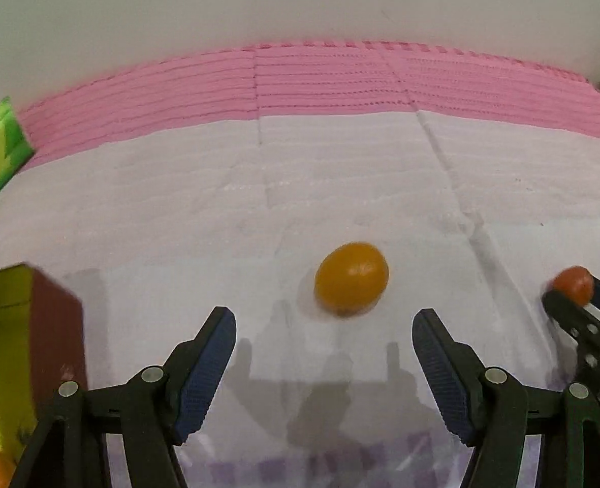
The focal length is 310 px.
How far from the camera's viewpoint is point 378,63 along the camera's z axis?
299mm

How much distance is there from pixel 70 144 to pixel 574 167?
0.53 metres

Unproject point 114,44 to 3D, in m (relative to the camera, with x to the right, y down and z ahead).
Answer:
(-0.233, -0.236, 0.275)

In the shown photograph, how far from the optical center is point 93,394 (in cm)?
7.0

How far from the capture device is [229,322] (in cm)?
11.1

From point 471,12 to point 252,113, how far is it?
1.085 feet

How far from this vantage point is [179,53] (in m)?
0.31

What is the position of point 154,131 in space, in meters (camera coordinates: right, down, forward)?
(-0.131, -0.097, 0.244)

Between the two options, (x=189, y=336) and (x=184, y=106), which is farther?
(x=184, y=106)

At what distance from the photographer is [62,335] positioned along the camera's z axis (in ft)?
0.44

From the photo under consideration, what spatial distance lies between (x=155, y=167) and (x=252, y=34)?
0.693ft

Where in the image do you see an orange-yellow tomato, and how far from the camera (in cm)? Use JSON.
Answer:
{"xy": [351, 283], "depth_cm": 14.9}

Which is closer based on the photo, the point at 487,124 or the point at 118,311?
the point at 118,311

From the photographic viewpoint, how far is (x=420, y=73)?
0.961ft

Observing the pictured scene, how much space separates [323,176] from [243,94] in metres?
0.13

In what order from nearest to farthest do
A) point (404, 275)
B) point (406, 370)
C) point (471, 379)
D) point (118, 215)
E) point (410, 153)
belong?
point (471, 379)
point (406, 370)
point (404, 275)
point (118, 215)
point (410, 153)

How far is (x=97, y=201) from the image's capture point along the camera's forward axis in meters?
0.21

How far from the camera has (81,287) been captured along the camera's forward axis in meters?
0.17
